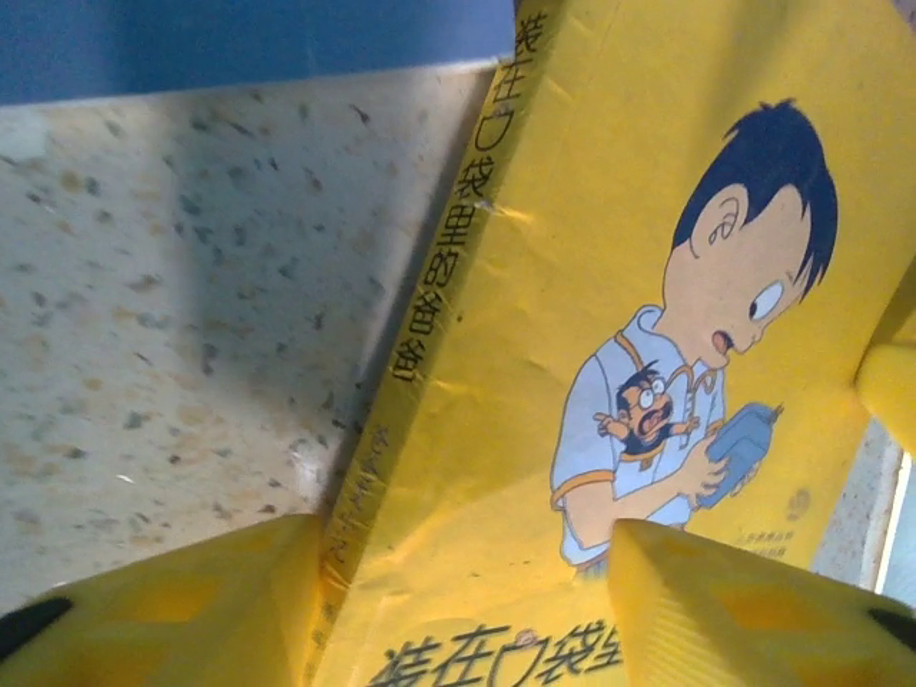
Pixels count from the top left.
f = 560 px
Query: If a horizontal line swept down the image from its top edge, which would it touch first, the yellow cartoon book near (673,249) or the blue book near (65,49)?
A) the yellow cartoon book
B) the blue book
Result: B
Query: Would a coin placed midway between the yellow cartoon book near (673,249) and the blue book near (65,49) be on the right of the blue book near (65,49) in the photo?
A) yes
B) no
Result: A
Query: If the blue book near (65,49) slid straight away from the gripper, which way would it move across this image, left or right?
A) left
B) right
Result: A
Query: Measuring distance in pixels from the image's bottom edge, which of the yellow cartoon book near (673,249) or the blue book near (65,49) is farther?
A) the blue book
B) the yellow cartoon book
Result: A
Query: Is it correct to say that the blue book near (65,49) sits nearer to the camera than the yellow cartoon book near (673,249)?
A) yes
B) no
Result: A
Query: If someone denied that the yellow cartoon book near (673,249) is farther from the camera than the blue book near (65,49), would they be wrong or right?
A) wrong
B) right
Result: A
